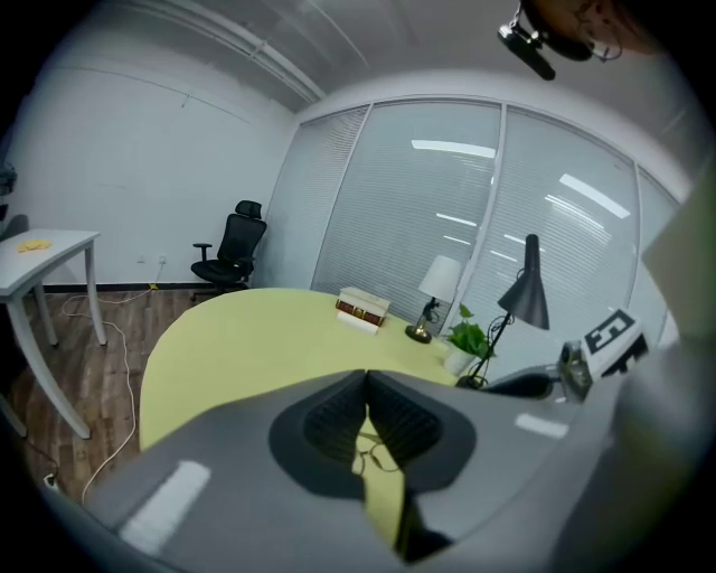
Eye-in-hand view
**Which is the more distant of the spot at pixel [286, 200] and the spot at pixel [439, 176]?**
the spot at pixel [286, 200]

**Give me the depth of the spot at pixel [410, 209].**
1.01 m

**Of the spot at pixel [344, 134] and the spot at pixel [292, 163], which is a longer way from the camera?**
the spot at pixel [292, 163]

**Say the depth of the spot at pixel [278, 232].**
1.73 m

